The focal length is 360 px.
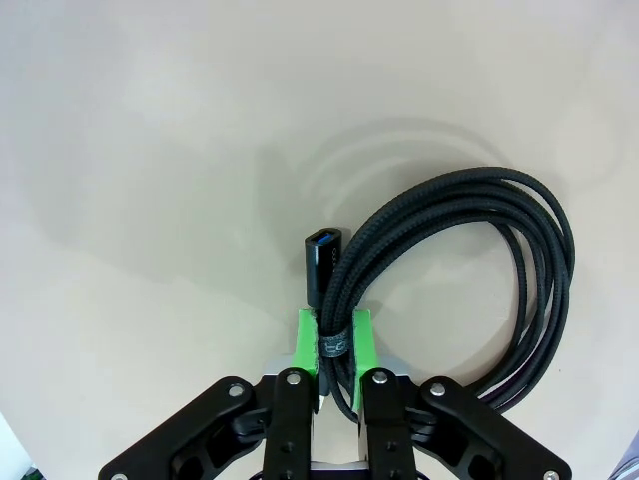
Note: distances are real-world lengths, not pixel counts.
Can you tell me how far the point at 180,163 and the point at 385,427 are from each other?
0.418 feet

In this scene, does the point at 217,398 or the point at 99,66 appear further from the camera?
the point at 99,66

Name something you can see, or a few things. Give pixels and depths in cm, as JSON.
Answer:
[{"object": "smaller coil", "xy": [499, 251], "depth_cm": 16.0}]

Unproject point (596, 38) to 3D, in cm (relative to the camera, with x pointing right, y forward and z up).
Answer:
(14.4, 12.5, 11.0)

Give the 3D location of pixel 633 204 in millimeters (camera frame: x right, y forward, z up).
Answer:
(181, 153, 26)

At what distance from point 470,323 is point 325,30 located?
0.499ft

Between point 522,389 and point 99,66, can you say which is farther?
point 522,389

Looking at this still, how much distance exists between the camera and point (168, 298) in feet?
0.538

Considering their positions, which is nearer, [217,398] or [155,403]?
[217,398]

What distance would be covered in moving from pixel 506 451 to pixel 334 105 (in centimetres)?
13.5

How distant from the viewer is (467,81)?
136mm

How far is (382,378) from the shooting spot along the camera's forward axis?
109 millimetres

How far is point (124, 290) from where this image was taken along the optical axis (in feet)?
0.533

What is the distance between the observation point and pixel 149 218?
151mm

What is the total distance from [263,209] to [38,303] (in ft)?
0.489

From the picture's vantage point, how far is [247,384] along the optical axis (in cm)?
10.5

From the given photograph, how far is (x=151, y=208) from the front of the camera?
0.492 feet

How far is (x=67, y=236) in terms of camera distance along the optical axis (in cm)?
15.3
